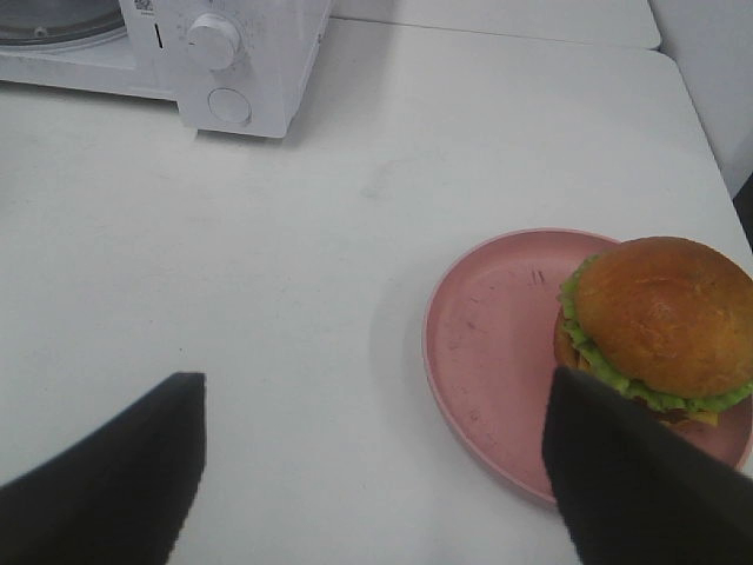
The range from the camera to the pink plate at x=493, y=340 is 41cm.
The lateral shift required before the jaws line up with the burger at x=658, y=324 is 16cm right.
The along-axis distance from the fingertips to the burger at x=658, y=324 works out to 18cm.
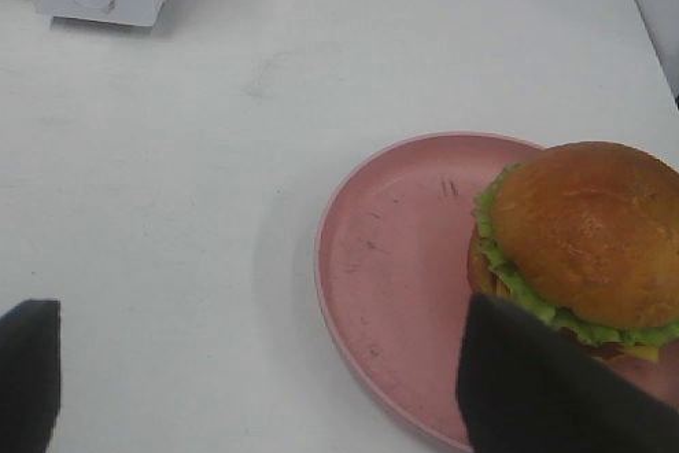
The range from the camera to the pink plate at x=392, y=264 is 41cm.
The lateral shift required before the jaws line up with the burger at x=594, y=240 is 16cm right.
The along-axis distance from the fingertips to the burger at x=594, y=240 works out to 18cm.
